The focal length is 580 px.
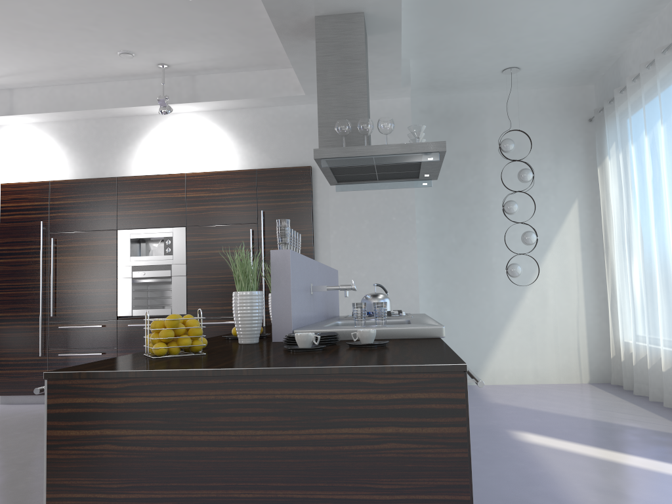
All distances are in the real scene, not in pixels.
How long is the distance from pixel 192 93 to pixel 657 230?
188 inches

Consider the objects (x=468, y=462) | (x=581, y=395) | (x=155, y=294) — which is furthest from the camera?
(x=155, y=294)

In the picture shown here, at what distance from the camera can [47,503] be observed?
5.76 feet

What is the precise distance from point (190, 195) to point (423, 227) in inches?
108

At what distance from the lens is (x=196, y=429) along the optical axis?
172 centimetres

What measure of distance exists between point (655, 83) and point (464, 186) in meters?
2.33

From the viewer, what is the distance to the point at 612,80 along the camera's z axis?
6.35 meters

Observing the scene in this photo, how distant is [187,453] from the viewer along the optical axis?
1721 millimetres

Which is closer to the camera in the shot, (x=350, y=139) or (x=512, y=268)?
(x=350, y=139)

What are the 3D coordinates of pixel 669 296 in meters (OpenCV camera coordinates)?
(2.91, 0.39, 5.08)

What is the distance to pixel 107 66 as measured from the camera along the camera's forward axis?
596cm

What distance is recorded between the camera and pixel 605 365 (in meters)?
6.67

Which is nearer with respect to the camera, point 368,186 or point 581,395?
point 368,186

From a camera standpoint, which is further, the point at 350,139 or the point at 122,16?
the point at 122,16

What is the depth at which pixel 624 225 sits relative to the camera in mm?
6067

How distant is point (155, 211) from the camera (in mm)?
6443

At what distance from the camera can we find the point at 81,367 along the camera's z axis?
1.90 m

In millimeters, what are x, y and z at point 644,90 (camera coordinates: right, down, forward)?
(2818, -1476, 5311)

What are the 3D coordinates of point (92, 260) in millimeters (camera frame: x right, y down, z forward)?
(-2706, 91, 6477)

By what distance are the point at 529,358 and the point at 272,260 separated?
4836mm

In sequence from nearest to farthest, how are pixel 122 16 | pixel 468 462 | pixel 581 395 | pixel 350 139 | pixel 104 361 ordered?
pixel 468 462 → pixel 104 361 → pixel 350 139 → pixel 122 16 → pixel 581 395

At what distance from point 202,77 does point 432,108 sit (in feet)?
9.07

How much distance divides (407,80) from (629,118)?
2.19 meters
